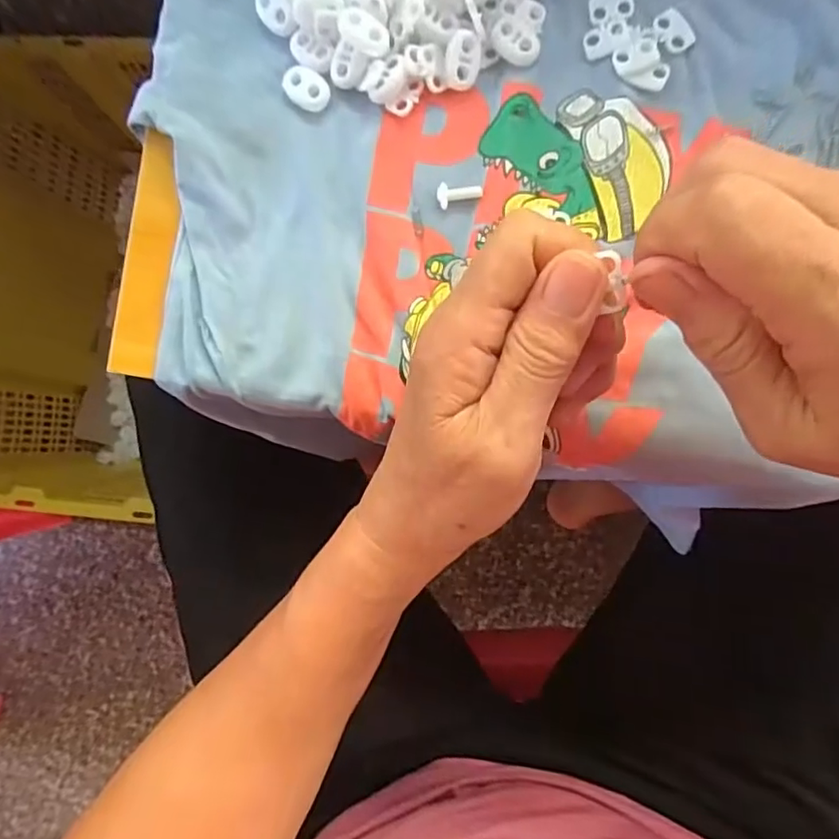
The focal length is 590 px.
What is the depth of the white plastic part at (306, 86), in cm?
26.3
